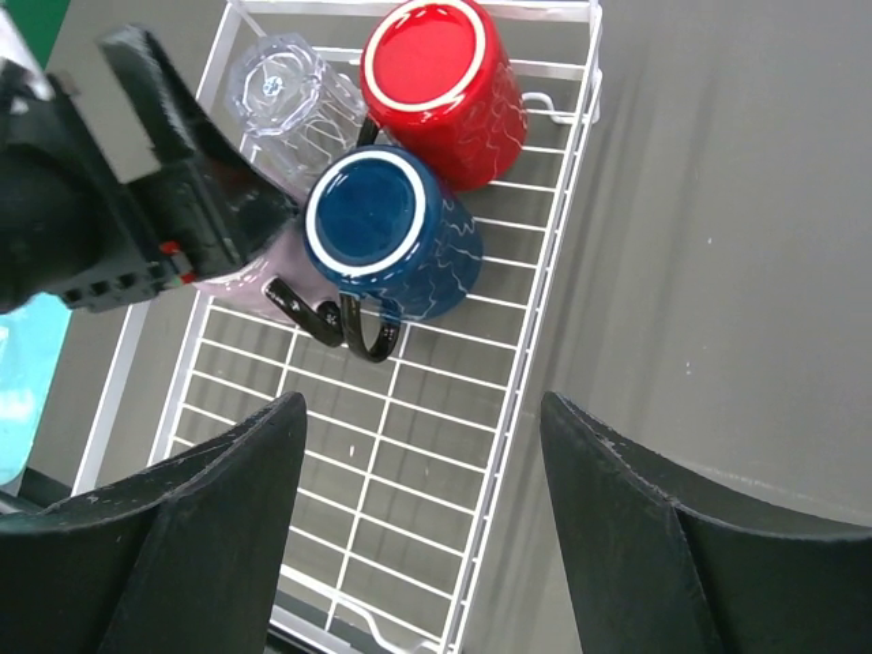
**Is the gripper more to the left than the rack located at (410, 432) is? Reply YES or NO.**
NO

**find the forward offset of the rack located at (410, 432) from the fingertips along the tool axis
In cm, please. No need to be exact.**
I'd say 12cm.

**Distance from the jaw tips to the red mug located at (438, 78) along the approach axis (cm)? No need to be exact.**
Approx. 21cm.

